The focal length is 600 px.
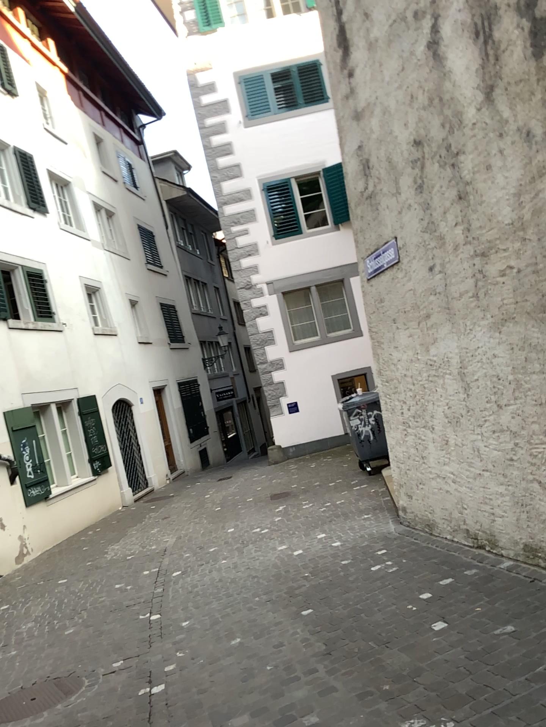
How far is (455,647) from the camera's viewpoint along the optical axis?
3201mm

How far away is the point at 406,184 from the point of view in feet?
15.6

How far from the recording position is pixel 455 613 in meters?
3.63

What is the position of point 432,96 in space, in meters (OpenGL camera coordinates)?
(1.09, 1.75, -4.08)

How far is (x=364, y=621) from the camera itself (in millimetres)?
3973

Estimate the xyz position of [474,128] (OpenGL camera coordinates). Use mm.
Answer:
(1221, 1371, -3627)

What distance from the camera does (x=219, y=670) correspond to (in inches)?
158

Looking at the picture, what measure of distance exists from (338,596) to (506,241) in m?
2.87

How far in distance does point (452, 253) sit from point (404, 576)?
8.01ft

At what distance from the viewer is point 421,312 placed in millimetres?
4980

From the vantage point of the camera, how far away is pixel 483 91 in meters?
3.49

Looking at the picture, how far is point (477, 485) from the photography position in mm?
4469

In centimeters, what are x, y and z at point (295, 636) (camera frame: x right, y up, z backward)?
(17, -193, -414)

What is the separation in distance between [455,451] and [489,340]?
115 centimetres

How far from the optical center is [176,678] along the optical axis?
4.08m
